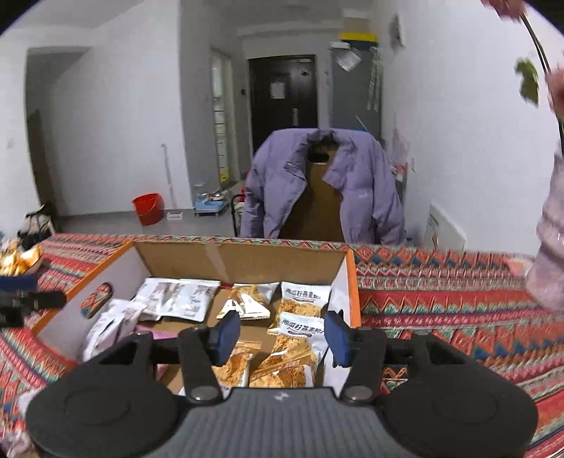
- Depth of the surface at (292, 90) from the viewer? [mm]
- approximately 3720 millimeters
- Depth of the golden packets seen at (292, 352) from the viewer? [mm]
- approximately 226 millimeters
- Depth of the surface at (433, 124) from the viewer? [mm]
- approximately 1046 millimeters
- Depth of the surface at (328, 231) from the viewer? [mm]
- approximately 1049 millimeters
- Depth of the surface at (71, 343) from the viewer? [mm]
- approximately 220 millimeters
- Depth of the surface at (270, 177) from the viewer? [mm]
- approximately 1026 millimeters
